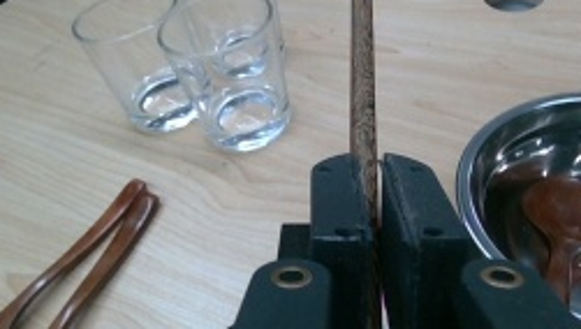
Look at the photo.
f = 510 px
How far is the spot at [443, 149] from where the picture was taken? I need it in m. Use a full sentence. The estimated depth of the spot at [443, 149] from the camera is 0.315 metres.
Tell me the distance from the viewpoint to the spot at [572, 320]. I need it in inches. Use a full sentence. The distance between the lens and the spot at [572, 320] is 2.3 inches.
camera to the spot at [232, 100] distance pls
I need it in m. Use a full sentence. From the viewpoint of this photo, the spot at [232, 100] is 0.321 metres away.
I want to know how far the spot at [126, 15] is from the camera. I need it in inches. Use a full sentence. The estimated depth of the spot at [126, 15] from the camera is 14.7 inches.
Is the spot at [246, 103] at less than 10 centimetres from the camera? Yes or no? no
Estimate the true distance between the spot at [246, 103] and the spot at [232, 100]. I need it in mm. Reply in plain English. Straight-line distance, the spot at [246, 103] to the spot at [232, 100]: 9 millimetres.
